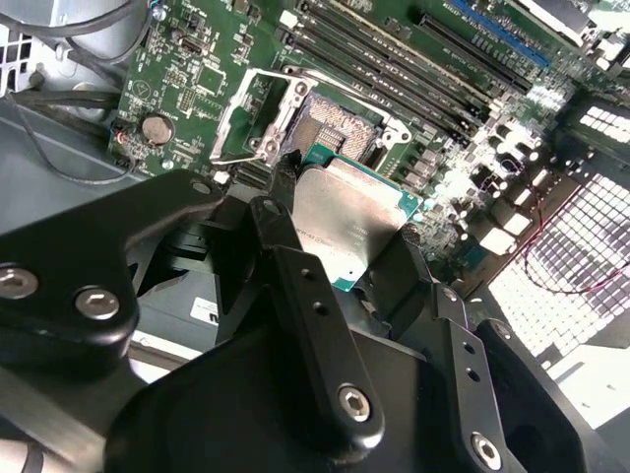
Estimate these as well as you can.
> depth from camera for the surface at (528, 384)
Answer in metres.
approx. 0.098 m
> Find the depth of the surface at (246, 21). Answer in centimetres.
approx. 24.5 cm
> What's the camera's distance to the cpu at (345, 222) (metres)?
approx. 0.144 m
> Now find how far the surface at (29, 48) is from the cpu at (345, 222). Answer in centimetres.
approx. 25.8 cm
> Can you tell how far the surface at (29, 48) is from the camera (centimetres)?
approx. 25.5 cm
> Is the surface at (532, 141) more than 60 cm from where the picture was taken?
no
